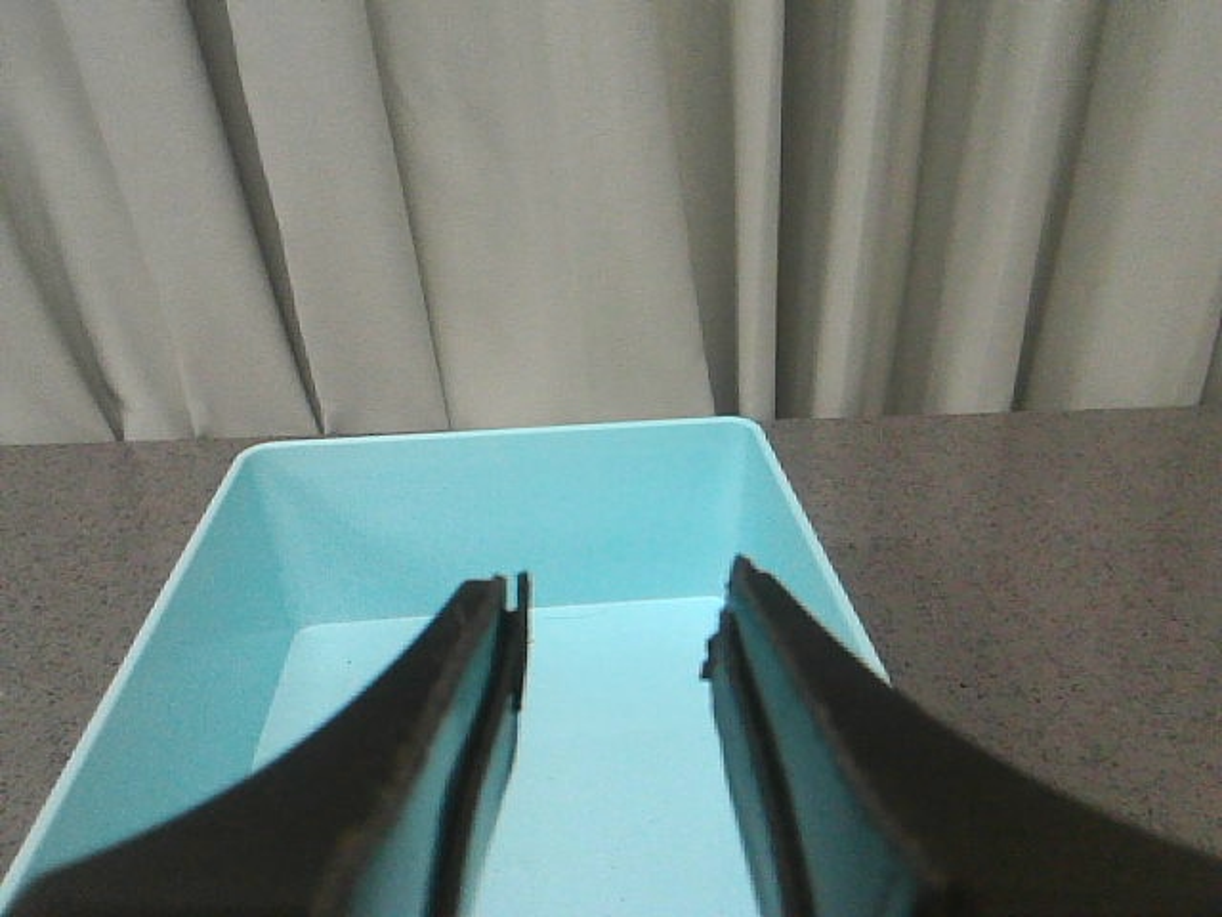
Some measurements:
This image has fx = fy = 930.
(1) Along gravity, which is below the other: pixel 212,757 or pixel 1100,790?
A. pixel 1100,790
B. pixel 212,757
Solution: A
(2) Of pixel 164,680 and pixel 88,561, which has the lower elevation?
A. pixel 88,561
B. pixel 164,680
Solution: A
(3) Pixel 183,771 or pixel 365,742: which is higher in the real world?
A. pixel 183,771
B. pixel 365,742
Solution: B
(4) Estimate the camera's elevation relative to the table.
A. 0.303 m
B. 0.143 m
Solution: A
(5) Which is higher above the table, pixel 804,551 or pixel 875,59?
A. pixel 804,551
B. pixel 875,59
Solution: B
